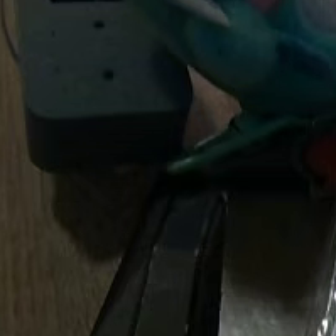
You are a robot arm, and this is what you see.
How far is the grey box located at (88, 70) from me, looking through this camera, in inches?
I'd say 8.4 inches.
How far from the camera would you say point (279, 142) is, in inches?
The camera is 8.2 inches from point (279, 142).
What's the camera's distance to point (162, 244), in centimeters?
8.6 centimeters.
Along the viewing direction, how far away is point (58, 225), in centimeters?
It's about 22.9 centimeters away.
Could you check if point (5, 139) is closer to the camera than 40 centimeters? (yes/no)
yes
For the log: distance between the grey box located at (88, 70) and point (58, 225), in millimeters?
Approximately 52 millimeters.
